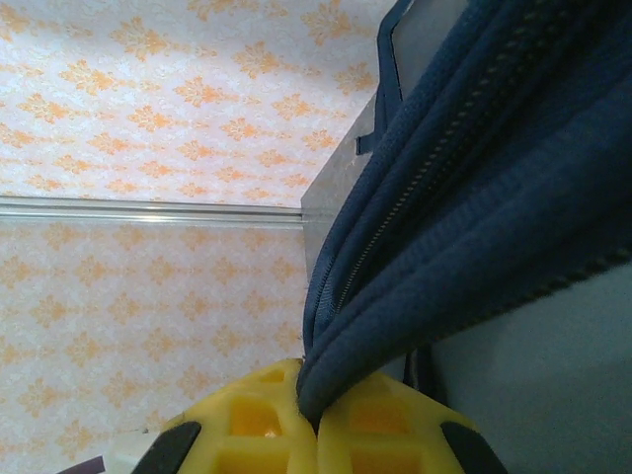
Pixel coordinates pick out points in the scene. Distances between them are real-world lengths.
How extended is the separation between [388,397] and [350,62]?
45.3cm

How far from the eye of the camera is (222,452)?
5.7cm

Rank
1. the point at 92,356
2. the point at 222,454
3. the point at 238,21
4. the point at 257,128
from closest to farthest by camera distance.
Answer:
the point at 222,454 < the point at 238,21 < the point at 257,128 < the point at 92,356

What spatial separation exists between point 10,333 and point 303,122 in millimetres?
604

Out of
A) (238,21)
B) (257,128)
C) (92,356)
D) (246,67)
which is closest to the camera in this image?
(238,21)

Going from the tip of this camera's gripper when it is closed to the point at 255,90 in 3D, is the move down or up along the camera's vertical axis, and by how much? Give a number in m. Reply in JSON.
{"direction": "up", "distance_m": 0.218}

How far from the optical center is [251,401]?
0.07 meters

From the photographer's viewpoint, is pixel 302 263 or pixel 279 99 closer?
pixel 279 99

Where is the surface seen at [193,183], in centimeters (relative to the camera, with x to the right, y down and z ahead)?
(-23.5, -9.3, 71.2)

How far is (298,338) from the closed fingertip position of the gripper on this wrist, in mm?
735

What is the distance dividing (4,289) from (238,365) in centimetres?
42.8

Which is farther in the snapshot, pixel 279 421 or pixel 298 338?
pixel 298 338

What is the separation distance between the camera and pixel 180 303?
74.9 centimetres

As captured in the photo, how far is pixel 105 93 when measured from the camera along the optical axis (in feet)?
1.54

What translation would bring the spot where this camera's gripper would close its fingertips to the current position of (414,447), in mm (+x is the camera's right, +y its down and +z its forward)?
(14, -3, -36)

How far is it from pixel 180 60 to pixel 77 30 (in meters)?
0.10

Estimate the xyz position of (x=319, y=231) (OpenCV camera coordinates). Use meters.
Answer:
(-0.001, -0.004, 0.704)

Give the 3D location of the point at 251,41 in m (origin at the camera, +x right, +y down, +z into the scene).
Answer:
(-0.075, -0.208, 0.417)

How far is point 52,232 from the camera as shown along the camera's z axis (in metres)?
0.71

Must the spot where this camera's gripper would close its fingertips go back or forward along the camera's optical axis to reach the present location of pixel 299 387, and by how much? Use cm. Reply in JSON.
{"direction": "back", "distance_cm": 2.3}

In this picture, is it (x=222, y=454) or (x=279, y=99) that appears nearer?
(x=222, y=454)

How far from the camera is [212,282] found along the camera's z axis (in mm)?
781

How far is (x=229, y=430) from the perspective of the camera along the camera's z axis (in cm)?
6.2

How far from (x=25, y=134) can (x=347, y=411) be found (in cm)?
64.3

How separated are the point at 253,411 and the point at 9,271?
0.81m

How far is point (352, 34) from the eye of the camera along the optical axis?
41.7 cm

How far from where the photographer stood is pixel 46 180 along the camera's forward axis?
2.129 ft
